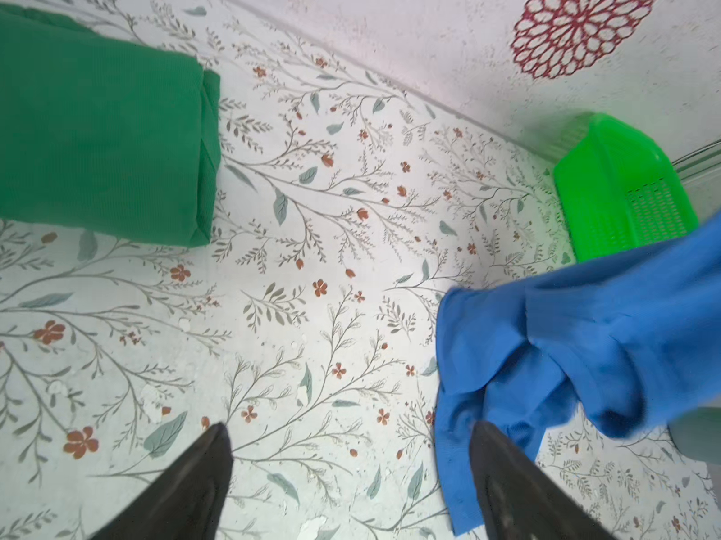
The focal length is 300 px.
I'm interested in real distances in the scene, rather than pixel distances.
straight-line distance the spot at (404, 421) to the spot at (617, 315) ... 203 mm
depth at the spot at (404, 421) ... 310 mm
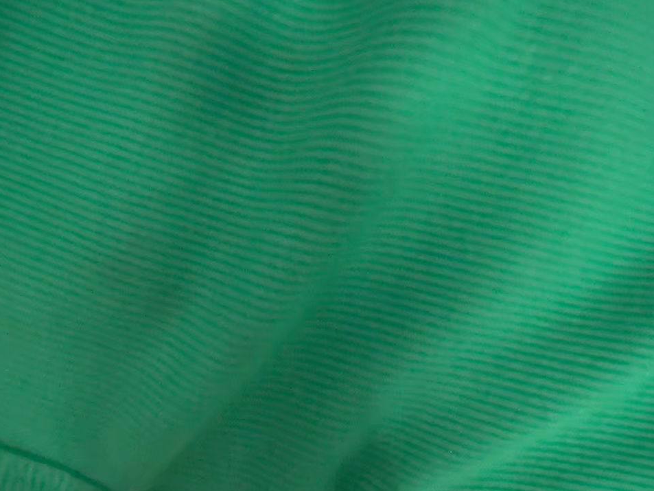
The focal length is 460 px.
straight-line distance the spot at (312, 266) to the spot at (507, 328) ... 37 mm
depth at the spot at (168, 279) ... 81 mm
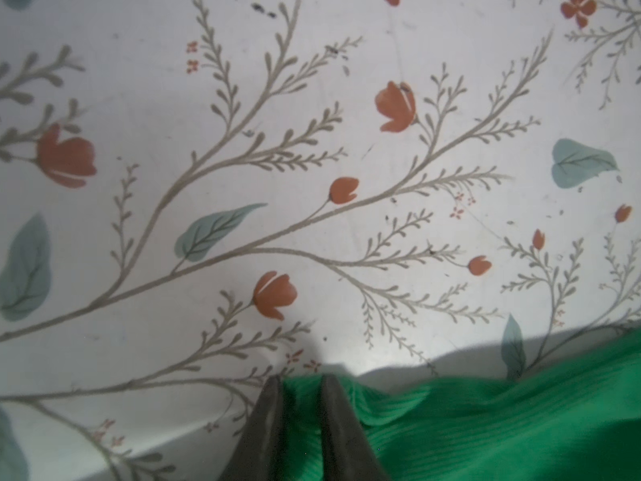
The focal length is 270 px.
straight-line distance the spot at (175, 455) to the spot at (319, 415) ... 53 mm
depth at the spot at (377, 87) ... 93 mm
